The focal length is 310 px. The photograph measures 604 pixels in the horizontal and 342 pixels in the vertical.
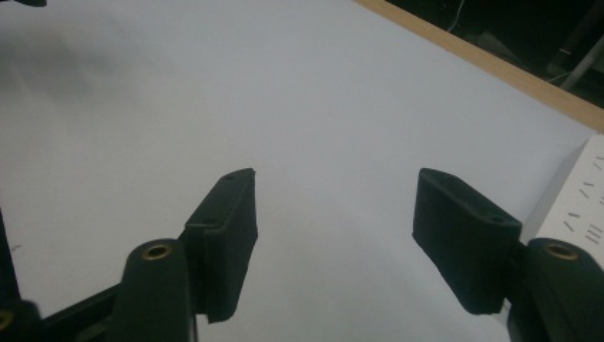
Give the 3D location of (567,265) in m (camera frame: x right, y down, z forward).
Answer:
(0.052, 0.019, 0.060)

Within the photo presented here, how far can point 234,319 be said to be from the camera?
0.609 feet

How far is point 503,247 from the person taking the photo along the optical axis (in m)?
0.07

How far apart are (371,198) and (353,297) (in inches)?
3.21

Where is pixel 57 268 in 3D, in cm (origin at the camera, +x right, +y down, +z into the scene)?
(-15.6, 6.3, 19.7)

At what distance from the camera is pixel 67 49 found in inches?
14.12

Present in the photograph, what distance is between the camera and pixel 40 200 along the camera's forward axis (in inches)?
8.98

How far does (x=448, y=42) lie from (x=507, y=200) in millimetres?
307

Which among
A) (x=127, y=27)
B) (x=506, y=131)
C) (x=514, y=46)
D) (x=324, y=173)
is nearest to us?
(x=324, y=173)

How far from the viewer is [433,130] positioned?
0.31m

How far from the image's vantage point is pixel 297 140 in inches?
11.34

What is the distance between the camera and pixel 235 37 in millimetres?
403

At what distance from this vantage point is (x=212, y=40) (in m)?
0.39

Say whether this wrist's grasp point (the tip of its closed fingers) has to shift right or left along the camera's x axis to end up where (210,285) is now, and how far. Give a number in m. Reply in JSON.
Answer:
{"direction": "left", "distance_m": 0.030}

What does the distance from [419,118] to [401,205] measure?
0.12 metres

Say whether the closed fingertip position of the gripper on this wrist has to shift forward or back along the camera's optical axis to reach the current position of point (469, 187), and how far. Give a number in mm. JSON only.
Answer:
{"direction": "back", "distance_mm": 26}

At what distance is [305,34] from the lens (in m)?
0.42

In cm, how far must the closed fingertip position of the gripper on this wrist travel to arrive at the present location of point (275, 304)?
11.5

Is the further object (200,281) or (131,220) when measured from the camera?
(131,220)

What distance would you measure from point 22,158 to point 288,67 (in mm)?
267

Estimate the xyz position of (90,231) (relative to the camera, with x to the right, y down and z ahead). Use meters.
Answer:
(-0.148, 0.043, 0.215)

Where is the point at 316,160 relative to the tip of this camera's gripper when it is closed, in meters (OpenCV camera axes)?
(0.005, -0.016, 0.162)

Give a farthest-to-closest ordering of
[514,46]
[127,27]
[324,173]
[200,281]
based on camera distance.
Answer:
[514,46] → [127,27] → [324,173] → [200,281]

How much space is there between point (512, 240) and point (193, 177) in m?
0.23

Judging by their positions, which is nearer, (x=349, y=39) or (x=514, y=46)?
(x=349, y=39)

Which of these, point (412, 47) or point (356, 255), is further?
point (412, 47)

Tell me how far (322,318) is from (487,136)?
0.816ft
